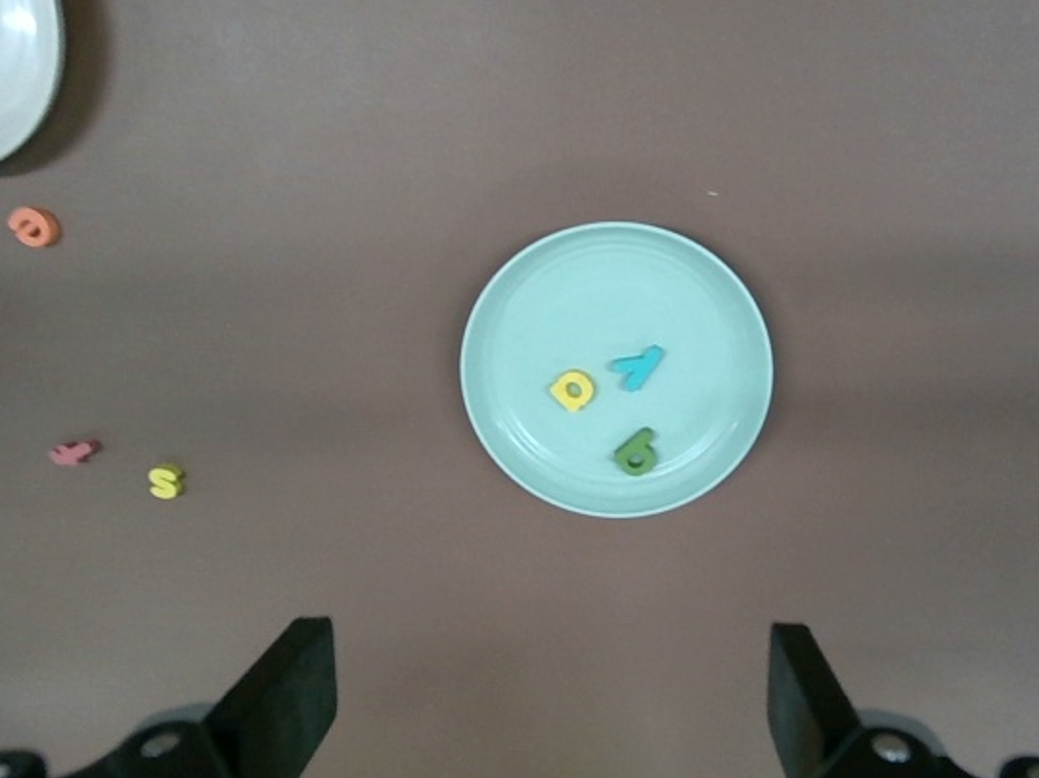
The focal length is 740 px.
Question: What's the minimum gripper opening that fits around the blue plate? Round it. Use a full sentence.
Answer: For the blue plate, the width is 20 cm.

